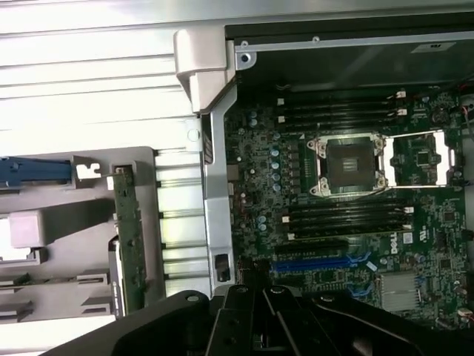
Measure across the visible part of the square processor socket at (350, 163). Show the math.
Physical size ≈ 7.6 cm
Edge pixels: (316, 166), (377, 162)
Apparent size = √((377 - 316)² + (166 - 162)²) = 61 px
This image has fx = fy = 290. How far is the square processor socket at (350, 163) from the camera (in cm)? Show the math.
Distance from the camera = focal length · physical size / apparent size = 290 · 7.6 / 61 = 36.1 cm
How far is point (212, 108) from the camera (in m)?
0.22
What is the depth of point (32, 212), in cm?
22.4
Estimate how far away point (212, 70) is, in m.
0.20
